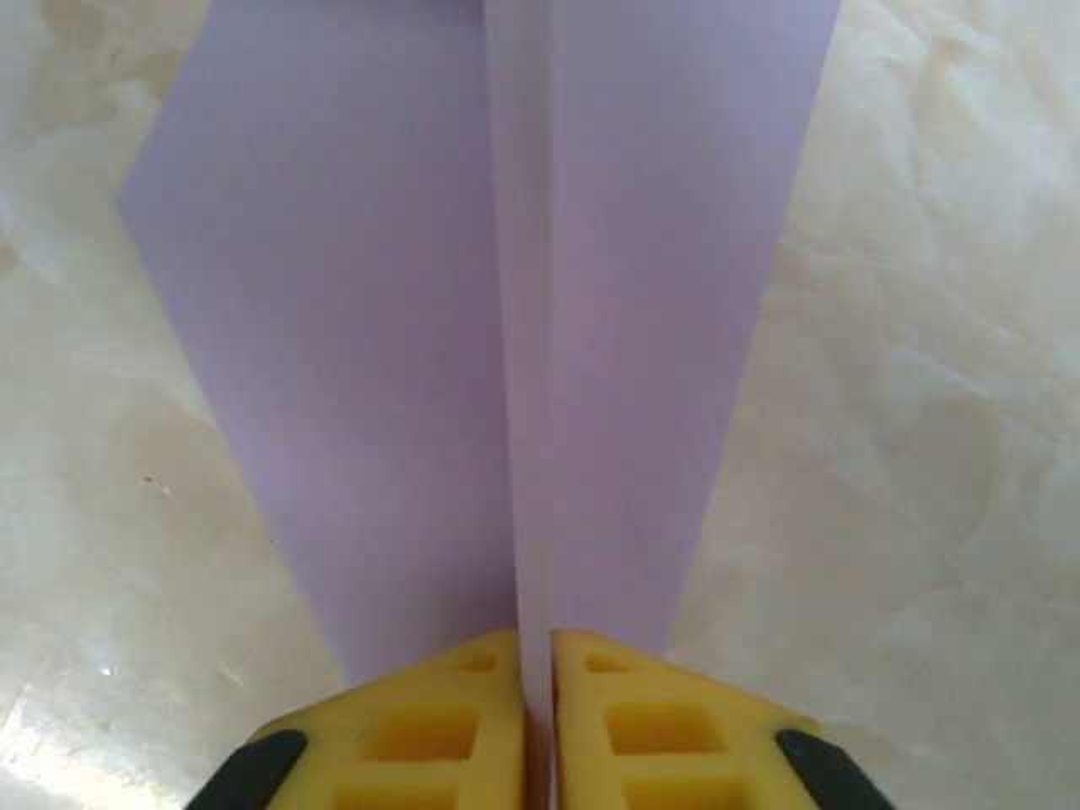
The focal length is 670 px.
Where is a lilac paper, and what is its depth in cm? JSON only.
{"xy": [306, 203], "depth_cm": 10.0}
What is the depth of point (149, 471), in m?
0.093
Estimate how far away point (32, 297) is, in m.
0.093
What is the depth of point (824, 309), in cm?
11.6
